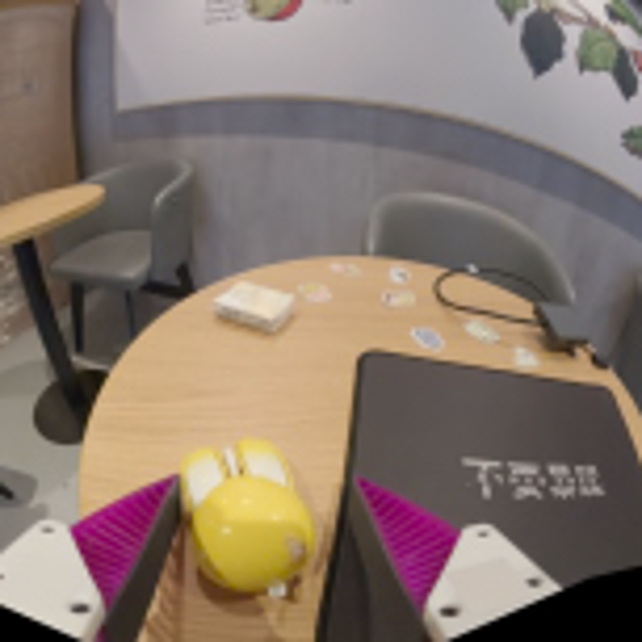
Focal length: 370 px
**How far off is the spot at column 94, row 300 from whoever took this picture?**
approx. 1840 mm

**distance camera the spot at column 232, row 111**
approx. 1270 mm

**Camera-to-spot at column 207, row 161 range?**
approx. 1420 mm

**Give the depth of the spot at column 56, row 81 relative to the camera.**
approx. 1143 mm

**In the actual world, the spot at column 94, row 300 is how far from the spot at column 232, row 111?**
approx. 1336 mm

